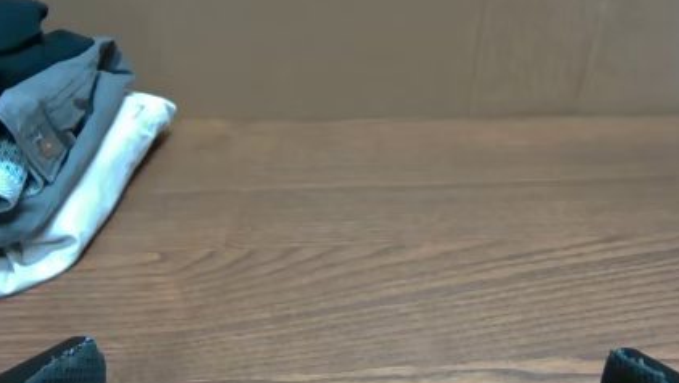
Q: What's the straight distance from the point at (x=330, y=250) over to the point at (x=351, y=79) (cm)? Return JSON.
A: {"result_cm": 26.3}
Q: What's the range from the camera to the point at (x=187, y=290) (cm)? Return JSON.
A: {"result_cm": 36.1}
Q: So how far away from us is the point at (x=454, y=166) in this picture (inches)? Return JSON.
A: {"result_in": 20.7}
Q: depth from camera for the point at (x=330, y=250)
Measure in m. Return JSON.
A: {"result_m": 0.404}
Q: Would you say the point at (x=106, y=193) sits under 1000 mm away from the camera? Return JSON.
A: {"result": true}
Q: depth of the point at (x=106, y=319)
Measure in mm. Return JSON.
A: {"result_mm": 336}
